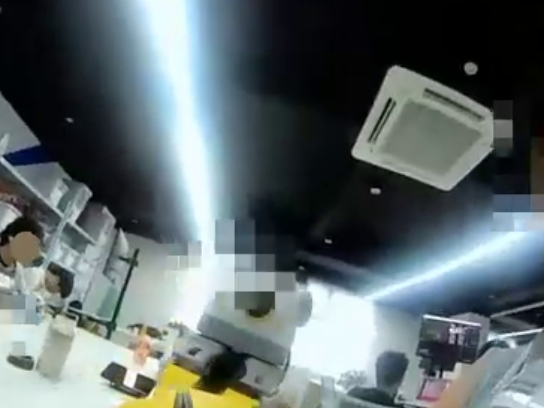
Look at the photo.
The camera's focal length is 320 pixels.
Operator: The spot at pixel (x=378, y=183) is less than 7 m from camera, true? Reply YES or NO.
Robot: YES.
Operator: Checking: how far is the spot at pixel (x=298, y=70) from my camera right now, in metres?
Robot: ~1.95 m.
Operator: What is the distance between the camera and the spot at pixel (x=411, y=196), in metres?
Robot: ~2.89 m.
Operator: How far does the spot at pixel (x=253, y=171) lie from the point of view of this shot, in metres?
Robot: ~3.18 m.
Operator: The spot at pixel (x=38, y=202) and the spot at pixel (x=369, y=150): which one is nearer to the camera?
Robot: The spot at pixel (x=369, y=150).
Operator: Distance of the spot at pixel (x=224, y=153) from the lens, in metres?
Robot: ~2.99 m.
